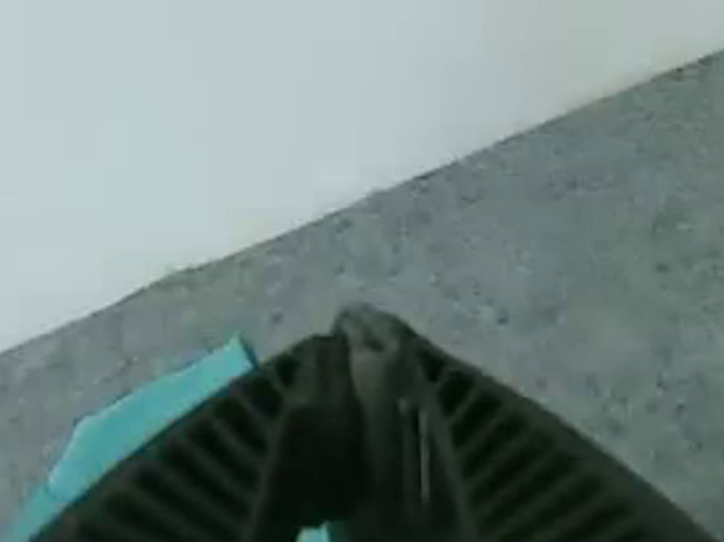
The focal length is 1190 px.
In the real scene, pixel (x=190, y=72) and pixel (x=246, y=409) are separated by 402 mm, point to point.
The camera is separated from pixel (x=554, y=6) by 514 mm.
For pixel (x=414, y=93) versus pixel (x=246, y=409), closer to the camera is pixel (x=246, y=409).
